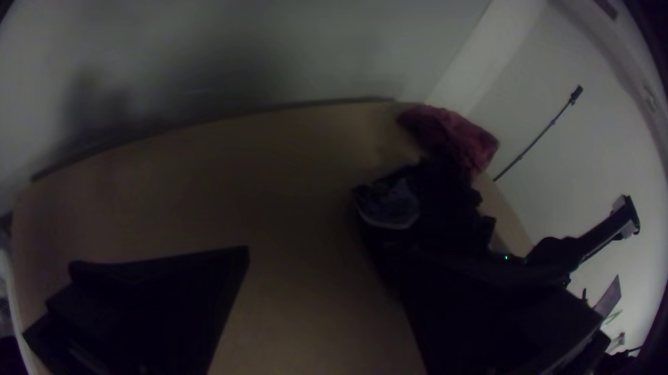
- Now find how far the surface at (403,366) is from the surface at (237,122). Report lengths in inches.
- Somewhere around 20 in.
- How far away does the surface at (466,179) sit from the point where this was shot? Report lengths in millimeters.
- Close to 566 mm.
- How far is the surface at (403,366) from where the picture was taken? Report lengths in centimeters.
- That's 26 cm.
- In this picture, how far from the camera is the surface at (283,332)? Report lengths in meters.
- Its depth is about 0.25 m.
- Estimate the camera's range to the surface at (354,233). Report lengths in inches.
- Looks like 15 in.
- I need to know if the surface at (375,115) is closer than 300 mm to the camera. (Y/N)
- N.
